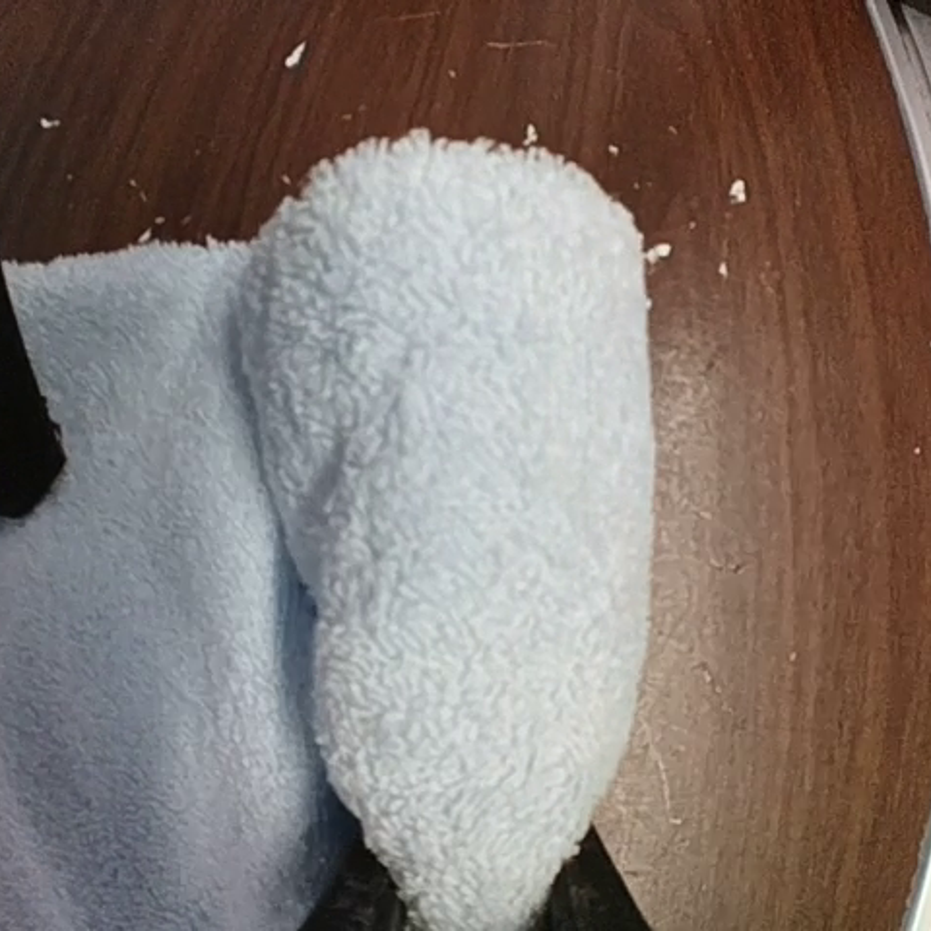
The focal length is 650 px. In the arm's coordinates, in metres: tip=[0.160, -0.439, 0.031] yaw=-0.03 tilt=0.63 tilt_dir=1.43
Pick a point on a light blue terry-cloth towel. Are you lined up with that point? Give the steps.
Light blue terry-cloth towel: at (332, 561)
Where the gripper would land if it went straight down: (475, 824)
Error right in the picture: about -0.018 m
Error up in the picture: about 0.038 m
Picture right, in the arm's axes = (cos(yaw), sin(yaw)) = (cos(-0.03), sin(-0.03)) = (1.000, -0.030)
Picture up, in the arm's axes = (-sin(yaw), cos(yaw)) = (0.030, 1.000)
Move = error right * picture right + error up * picture up = -0.018 * (1.000, -0.030) + 0.038 * (0.030, 1.000) = (-0.017, 0.039) m
Goal = tip + move = (0.160, -0.439) + (-0.017, 0.039) = (0.143, -0.400) m
Length of the move = sqrt((-0.017)^2 + 0.039^2) = 0.043 m
Lined up (within 0.02 m)? 0.043 >= 0.02, so no
